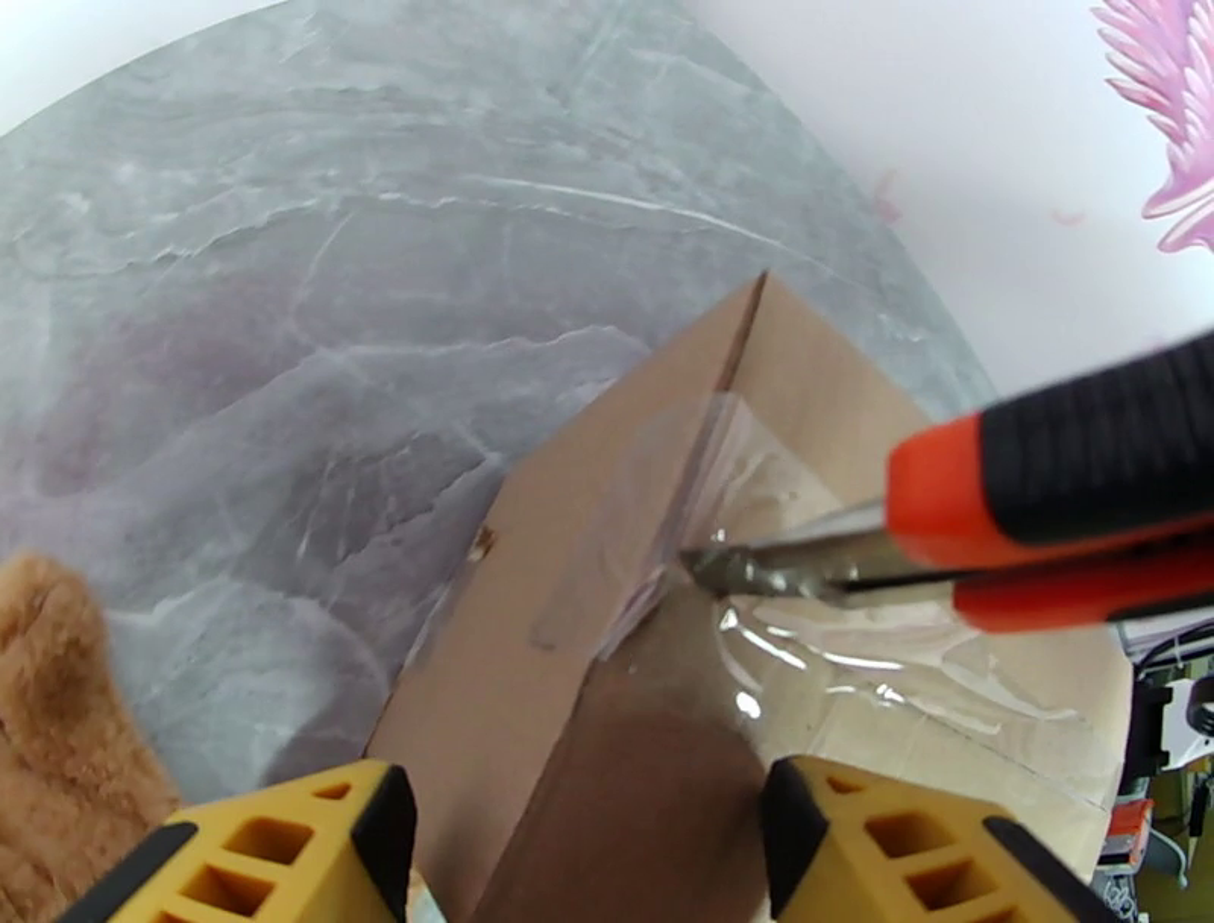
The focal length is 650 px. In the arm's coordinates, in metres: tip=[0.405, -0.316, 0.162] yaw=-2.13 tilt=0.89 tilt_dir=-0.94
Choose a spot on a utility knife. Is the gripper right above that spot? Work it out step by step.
Utility knife: pixel (1047, 501)
Going straight down, the gripper lands at: (609, 788)
Gap right in the picture ≈ 0.004 m
Gap up in the picture ≈ 0.027 m
Picture right, in the arm's axes = (cos(yaw), sin(yaw)) = (cos(-2.13), sin(-2.13)) = (-0.531, -0.848)
Picture up, in the arm's axes = (-sin(yaw), cos(yaw)) = (0.848, -0.531)
Move = gap right × picture right + gap up × picture up = 0.004 × (-0.531, -0.848) + 0.027 × (0.848, -0.531) = (0.021, -0.018) m
New position = tip + move = (0.405, -0.316) + (0.021, -0.018) = (0.426, -0.334) m
Length of the move = √(0.021² + (-0.018)²) = 0.028 m
Lined up (within 0.02 m)? 0.028 ≥ 0.02, so no
